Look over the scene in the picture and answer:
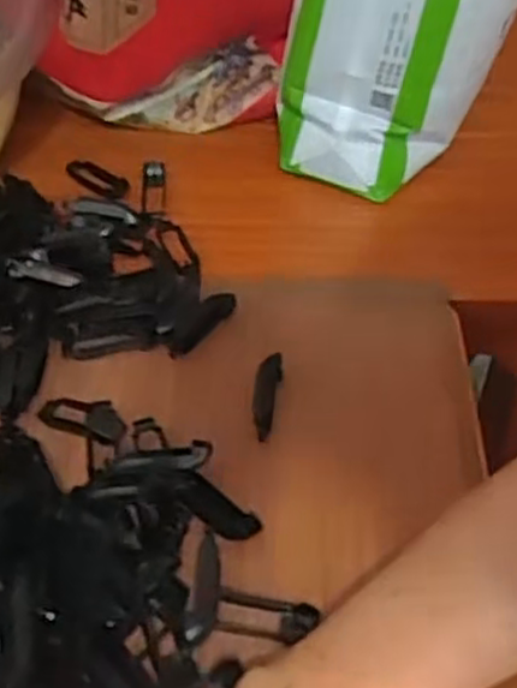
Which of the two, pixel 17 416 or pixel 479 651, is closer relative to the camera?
pixel 479 651

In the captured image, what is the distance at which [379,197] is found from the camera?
67.0 cm

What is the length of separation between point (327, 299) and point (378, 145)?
13.2cm

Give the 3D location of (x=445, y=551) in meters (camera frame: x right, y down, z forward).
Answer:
(0.088, 0.097, 0.420)

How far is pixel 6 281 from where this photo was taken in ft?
1.822

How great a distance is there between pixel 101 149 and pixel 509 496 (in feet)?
1.380

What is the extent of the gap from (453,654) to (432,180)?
0.393m

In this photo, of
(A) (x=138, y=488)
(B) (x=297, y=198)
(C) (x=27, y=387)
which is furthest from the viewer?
(B) (x=297, y=198)

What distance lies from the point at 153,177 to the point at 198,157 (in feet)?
0.210

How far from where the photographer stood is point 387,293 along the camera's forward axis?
604 mm

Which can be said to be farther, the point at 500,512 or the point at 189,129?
the point at 189,129

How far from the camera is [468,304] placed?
603 millimetres

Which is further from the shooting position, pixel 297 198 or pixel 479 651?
pixel 297 198

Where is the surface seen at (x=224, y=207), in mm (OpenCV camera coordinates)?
(-26, -102, 657)

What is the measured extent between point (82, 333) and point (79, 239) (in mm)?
64

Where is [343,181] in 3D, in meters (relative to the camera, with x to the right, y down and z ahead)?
(0.065, -0.124, 0.666)

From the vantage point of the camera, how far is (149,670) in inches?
17.04

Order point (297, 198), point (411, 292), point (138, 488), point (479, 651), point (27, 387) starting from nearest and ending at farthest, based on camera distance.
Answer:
point (479, 651) → point (138, 488) → point (27, 387) → point (411, 292) → point (297, 198)

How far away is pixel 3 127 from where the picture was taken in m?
0.624

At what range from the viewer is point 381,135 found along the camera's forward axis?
64.1cm

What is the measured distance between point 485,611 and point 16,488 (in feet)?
0.763

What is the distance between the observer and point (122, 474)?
0.464 metres

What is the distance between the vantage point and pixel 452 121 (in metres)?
0.661
